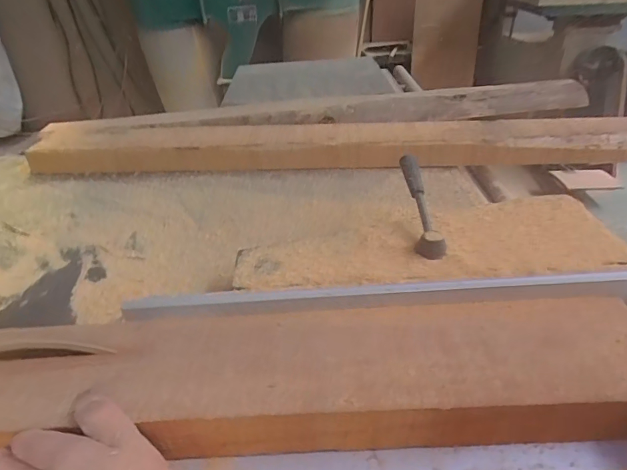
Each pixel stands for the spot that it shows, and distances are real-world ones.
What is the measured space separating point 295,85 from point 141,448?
4.275ft

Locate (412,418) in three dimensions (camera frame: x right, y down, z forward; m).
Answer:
(0.079, 0.146, 0.324)

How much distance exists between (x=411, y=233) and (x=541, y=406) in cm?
24.1

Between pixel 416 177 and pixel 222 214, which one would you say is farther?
pixel 222 214

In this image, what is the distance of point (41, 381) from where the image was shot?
1.164 feet

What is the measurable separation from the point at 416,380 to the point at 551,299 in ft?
0.590

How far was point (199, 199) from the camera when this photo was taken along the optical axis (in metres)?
0.719

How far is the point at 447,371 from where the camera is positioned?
1.131ft

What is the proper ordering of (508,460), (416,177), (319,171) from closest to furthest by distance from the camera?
(508,460)
(416,177)
(319,171)

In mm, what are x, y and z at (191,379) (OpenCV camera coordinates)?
(-104, 123, 346)

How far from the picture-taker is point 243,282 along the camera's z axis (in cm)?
45.8

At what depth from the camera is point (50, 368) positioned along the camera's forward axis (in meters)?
0.364

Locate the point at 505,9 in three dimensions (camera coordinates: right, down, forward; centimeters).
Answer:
(91.6, -107.5, 193.6)

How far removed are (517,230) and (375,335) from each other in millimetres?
255

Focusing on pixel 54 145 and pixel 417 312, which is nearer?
pixel 417 312

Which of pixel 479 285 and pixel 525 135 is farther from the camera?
pixel 525 135

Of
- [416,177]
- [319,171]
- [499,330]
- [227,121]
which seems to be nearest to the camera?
[499,330]

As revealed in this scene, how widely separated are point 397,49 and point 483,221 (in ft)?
8.098

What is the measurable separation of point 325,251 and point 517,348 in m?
0.229

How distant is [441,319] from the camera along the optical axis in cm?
39.5

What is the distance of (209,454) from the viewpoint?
0.351 metres

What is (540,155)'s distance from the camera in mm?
750

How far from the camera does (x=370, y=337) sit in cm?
37.8
